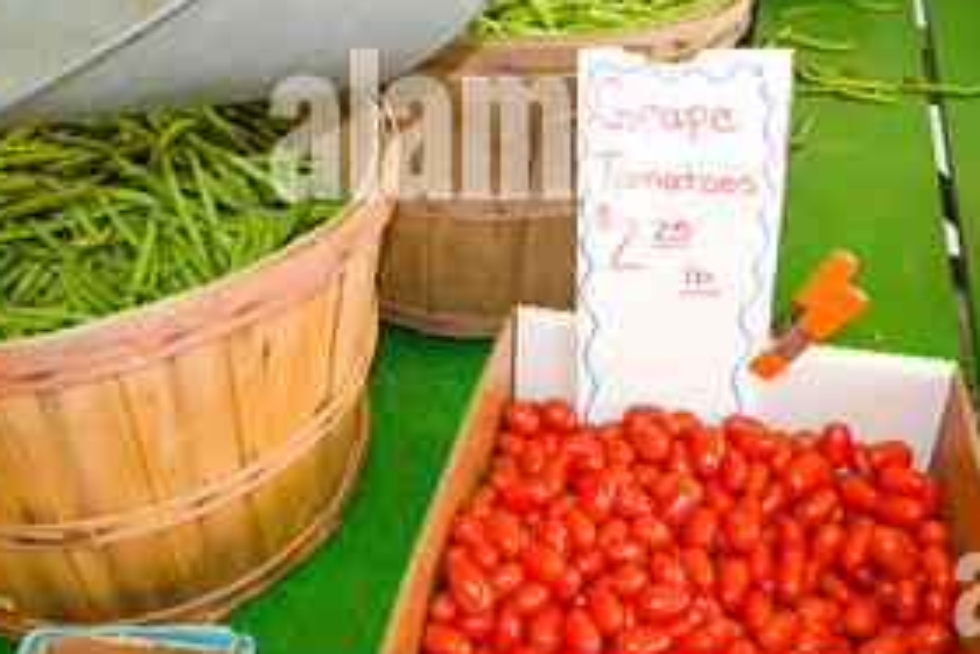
depth from camera for the wooden bushel basket @ (537, 222)
(A) 0.996 m (B) 3.996 m (C) 1.995 m
(A) 0.996 m
depth from camera for the pile of red tomatoes @ (694, 554)
(A) 0.787 m (B) 0.241 m (C) 0.435 m (D) 1.424 m
(A) 0.787 m
Work out how much farther the spot at pixel (481, 96) lies from the camera than the spot at pixel (624, 243) does.
(A) 0.130 m (B) 0.279 m
(A) 0.130 m
